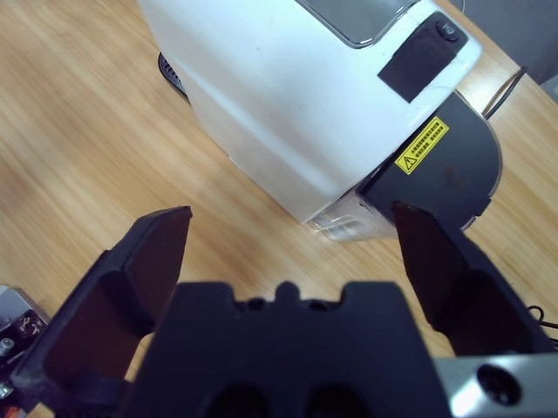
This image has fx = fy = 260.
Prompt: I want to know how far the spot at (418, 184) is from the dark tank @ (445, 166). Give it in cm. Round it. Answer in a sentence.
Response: The dark tank @ (445, 166) lies at a distance from the spot at (418, 184) of about 2 centimeters.

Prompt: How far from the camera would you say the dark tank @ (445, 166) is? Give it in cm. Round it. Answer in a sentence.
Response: From where the picture was taken, the dark tank @ (445, 166) is about 17 centimeters away.

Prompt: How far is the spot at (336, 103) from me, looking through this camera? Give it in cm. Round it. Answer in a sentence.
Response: Judging by eye, the spot at (336, 103) is 13 centimeters from the camera.

